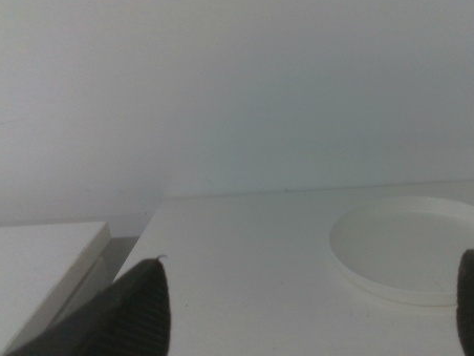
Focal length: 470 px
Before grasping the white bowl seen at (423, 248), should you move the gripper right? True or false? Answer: True
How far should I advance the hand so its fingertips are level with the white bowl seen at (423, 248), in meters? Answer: 0.319
